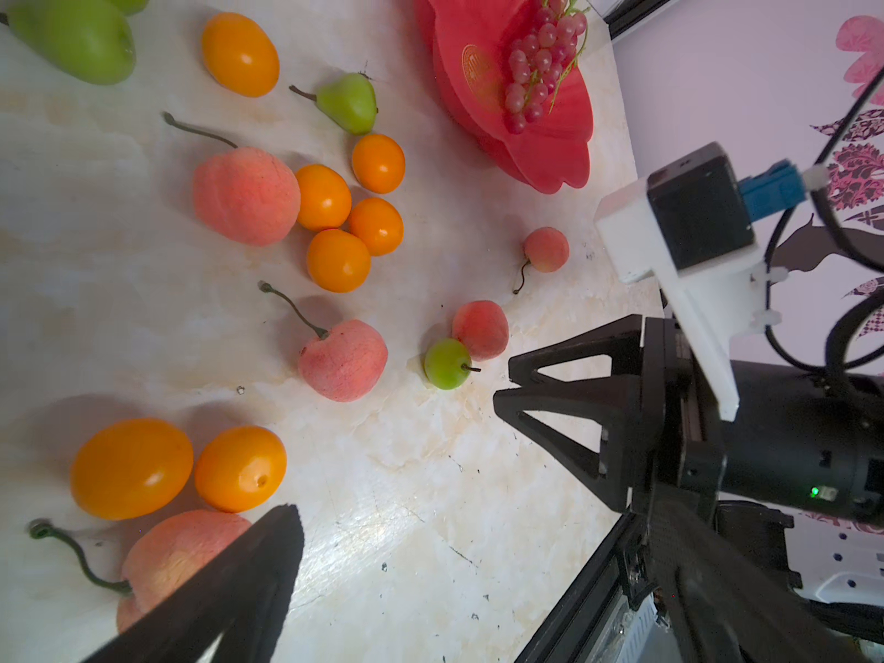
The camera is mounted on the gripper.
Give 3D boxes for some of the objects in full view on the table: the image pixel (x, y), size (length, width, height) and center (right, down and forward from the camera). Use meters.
- pink peach: [247, 195], [0.037, 0.033, 0.040], [-0.092, -0.053, 0.174] m
- orange fruit: [237, 52], [0.029, 0.028, 0.028], [-0.101, -0.123, 0.186] m
- orange fruit: [338, 261], [0.028, 0.028, 0.030], [-0.060, -0.034, 0.206] m
- green pear: [350, 102], [0.034, 0.028, 0.027], [-0.063, -0.126, 0.222] m

